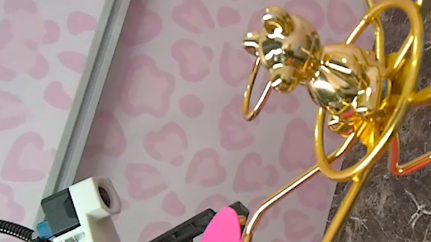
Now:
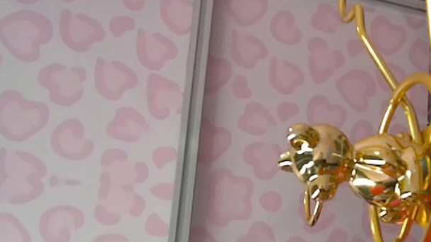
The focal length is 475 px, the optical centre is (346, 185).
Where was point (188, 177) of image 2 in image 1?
[105, 54]
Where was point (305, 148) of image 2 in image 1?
[277, 33]
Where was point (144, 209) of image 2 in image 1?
[46, 74]
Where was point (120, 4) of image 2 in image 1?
out of view
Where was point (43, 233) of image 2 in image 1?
out of view
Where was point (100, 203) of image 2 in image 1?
out of view
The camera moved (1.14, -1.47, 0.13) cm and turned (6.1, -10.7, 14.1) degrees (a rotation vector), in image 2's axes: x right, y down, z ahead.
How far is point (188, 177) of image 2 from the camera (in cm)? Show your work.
In image 1: (105, 54)
Lens distortion: small, but non-square pixels can throw off triangulation
Depth by eye ≈ 72.1 cm
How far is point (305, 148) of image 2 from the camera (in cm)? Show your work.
In image 1: (277, 33)
Lens distortion: small, but non-square pixels can throw off triangulation
Depth by eye ≈ 15.8 cm
